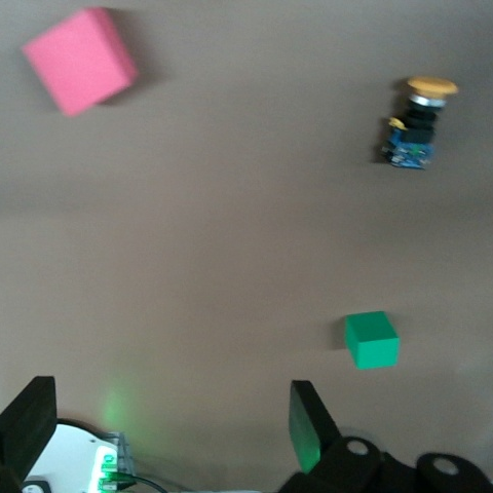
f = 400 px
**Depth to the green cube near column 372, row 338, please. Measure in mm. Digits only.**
487

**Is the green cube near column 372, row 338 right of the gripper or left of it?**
right

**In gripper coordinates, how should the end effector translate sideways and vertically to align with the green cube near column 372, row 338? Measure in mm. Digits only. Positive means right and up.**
223, -73

